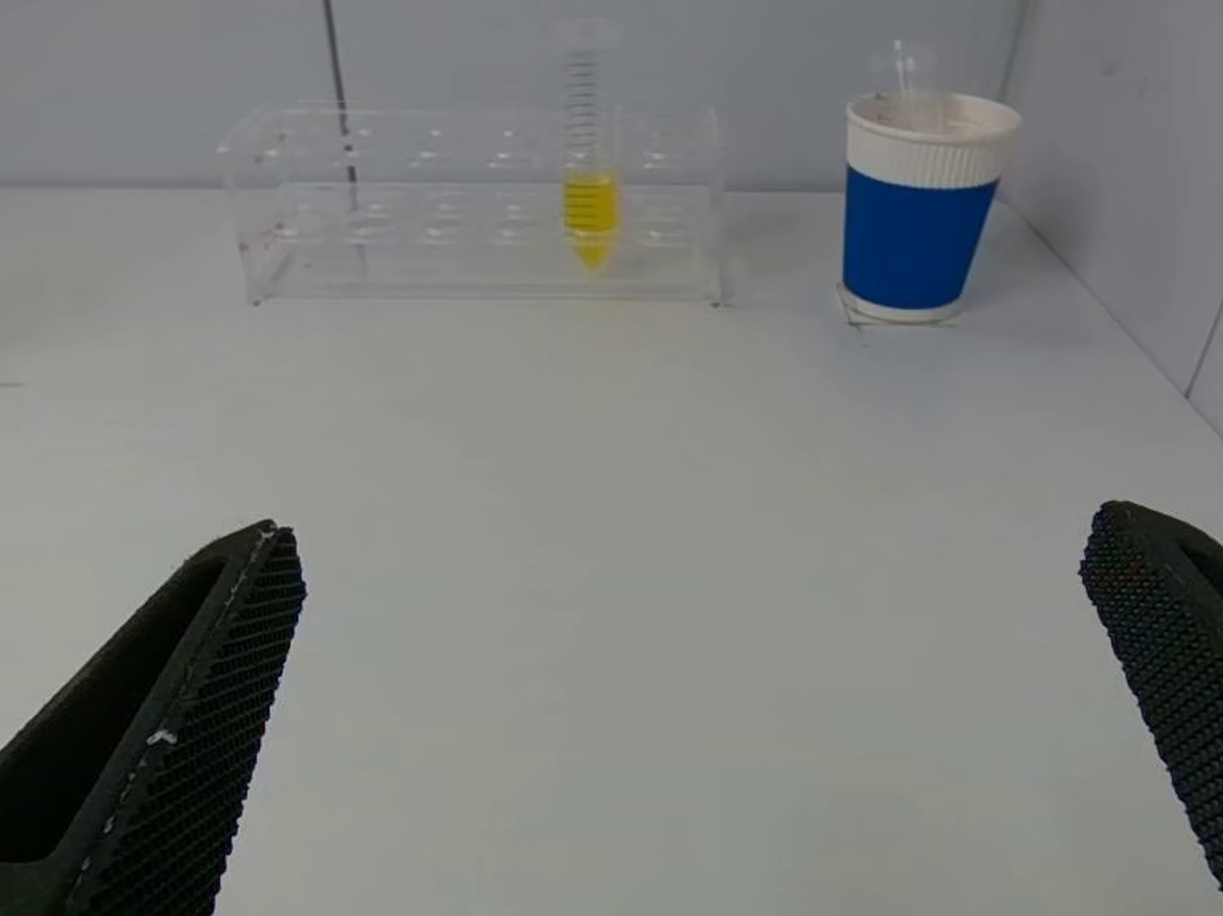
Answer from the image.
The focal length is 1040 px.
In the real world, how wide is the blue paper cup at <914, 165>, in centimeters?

~6.3 cm

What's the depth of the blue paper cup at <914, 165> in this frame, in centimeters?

~44.9 cm

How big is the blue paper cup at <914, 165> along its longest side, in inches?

~4.3 in

